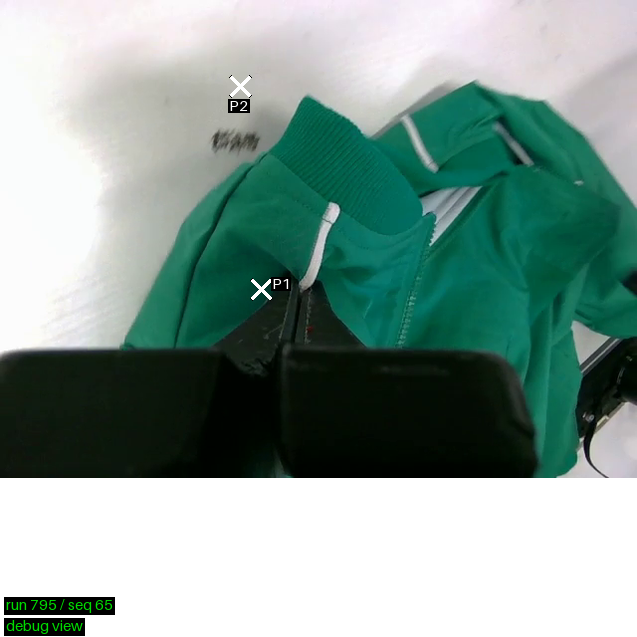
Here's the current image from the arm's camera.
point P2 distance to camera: 8.9 inches.
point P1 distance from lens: 5.6 inches.
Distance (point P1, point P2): 5.5 inches.
